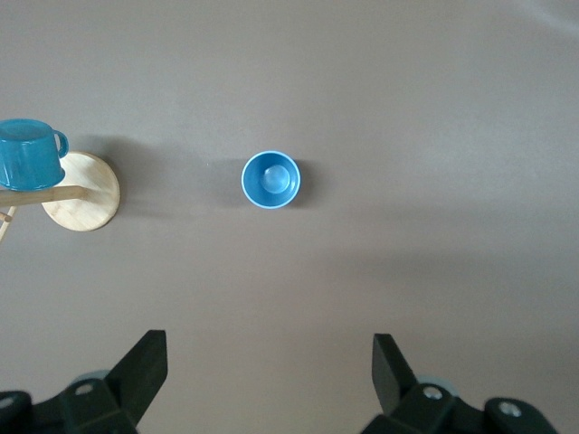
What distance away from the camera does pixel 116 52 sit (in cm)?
55.1

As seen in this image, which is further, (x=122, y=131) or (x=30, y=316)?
(x=30, y=316)

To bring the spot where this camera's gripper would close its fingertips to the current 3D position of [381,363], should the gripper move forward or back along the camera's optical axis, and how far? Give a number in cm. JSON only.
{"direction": "back", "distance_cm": 2.8}

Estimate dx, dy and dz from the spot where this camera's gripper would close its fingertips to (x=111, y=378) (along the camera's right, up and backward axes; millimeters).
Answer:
(-50, 10, 48)

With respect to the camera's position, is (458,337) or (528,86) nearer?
(528,86)

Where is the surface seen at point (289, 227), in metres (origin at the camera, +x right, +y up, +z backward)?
(-0.004, -0.011, -0.588)

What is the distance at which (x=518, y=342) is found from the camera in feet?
2.01

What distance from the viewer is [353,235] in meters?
0.59

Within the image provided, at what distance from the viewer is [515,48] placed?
0.55 meters

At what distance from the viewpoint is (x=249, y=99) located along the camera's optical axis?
0.56 metres

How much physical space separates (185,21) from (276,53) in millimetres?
151

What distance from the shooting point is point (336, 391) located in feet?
2.06

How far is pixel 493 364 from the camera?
2.032ft

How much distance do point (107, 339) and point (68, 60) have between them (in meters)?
0.47

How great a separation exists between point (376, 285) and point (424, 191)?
177 millimetres

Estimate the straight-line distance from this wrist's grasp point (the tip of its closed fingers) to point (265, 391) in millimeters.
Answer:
527

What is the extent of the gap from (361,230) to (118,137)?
427 mm

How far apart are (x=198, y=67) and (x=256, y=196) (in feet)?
0.75

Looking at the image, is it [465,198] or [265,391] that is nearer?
[465,198]

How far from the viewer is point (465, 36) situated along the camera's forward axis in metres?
0.54

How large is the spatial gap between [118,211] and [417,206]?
49.9 centimetres

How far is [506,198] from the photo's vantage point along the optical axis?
0.58 m

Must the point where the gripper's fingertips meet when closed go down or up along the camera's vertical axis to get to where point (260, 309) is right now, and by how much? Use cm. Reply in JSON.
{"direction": "down", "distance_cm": 9.2}

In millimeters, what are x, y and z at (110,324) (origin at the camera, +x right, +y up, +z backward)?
(-320, -182, -614)

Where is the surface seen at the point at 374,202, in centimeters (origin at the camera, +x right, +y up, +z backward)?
(13.7, 3.1, -58.1)
